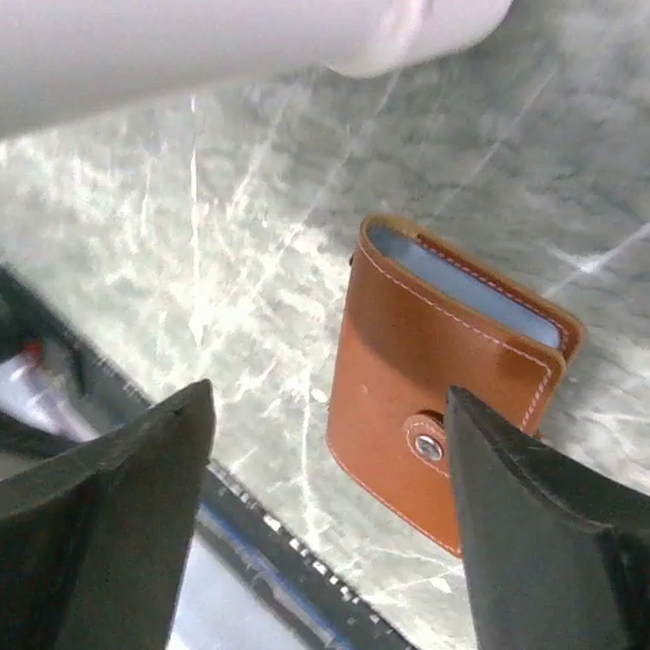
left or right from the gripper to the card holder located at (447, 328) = Right.
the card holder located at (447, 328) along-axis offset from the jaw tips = 0.8 inches.
